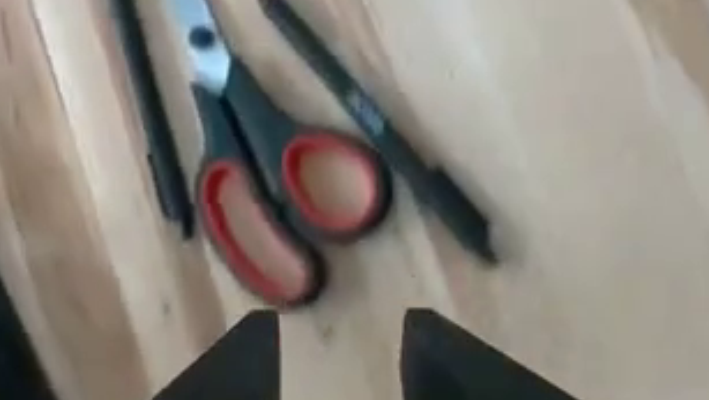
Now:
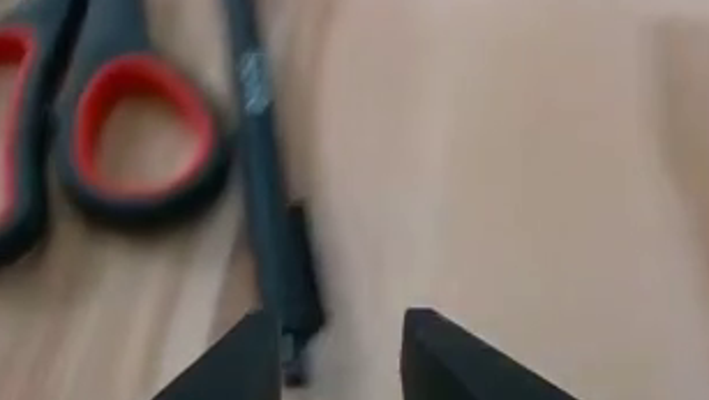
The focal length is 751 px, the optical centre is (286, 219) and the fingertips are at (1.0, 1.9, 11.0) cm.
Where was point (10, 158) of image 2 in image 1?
[276, 234]
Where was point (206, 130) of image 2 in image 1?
[363, 160]
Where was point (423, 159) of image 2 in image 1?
[488, 92]
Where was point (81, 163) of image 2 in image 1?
[312, 215]
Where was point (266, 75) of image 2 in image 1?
[371, 100]
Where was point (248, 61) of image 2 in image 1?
[353, 98]
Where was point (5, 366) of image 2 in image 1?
[356, 341]
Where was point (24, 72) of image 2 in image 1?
[241, 183]
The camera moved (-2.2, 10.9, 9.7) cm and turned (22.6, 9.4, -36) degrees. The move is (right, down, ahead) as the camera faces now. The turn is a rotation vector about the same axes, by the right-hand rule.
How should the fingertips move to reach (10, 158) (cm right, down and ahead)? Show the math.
Same point in image 1: (276, 234)
Lens distortion: small
With the camera's turn undone = (276, 234) rotated by (-22.6, -9.4, 36) degrees = (47, 481)
Shift in y = 481 - 158 = 323 px
Pixels from centre = 481 - 219 = 262 px
Depth = (focal length × move down - pixels from centre × move ahead) / shift = (751 × 10.9 - 262 × 9.7) / 323 = (8185.9 - 2541.4) / 323 = 5644.5 / 323 = 17.5 cm
Right of the camera = (x - centre x) × depth / focal length = (10 - 286) × 17.5 / 751 = -6.4 cm
Down from the camera = (y - centre y) × depth / focal length = (158 - 219) × 17.5 / 751 = -1.4 cm
From the fingertips = (right, down, depth) - fingertips = (-6.4, -1.4, 17.5) - (1.0, 1.9, 11.0) = (-7.4, -3.3, 6.5) cm
If I closed now, would that point be between the fingertips? no
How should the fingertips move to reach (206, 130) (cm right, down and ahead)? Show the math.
Same point in image 1: (363, 160)
Lens distortion: small
With the camera's turn undone = (363, 160) rotated by (-22.6, -9.4, 36) degrees = (173, 466)
Shift in y = 466 - 130 = 336 px
Pixels from centre = 466 - 219 = 247 px
Depth = (focal length × move down - pixels from centre × move ahead) / shift = (751 × 10.9 - 247 × 9.7) / 336 = (8185.9 - 2395.9) / 336 = 5790 / 336 = 17.2 cm
Right of the camera = (x - centre x) × depth / focal length = (206 - 286) × 17.2 / 751 = -1.8 cm
Down from the camera = (y - centre y) × depth / focal length = (130 - 219) × 17.2 / 751 = -2.0 cm
From the fingertips = (right, down, depth) - fingertips = (-1.8, -2.0, 17.2) - (1.0, 1.9, 11.0) = (-2.8, -3.9, 6.2) cm
If I closed now, would that point be between the fingertips? no
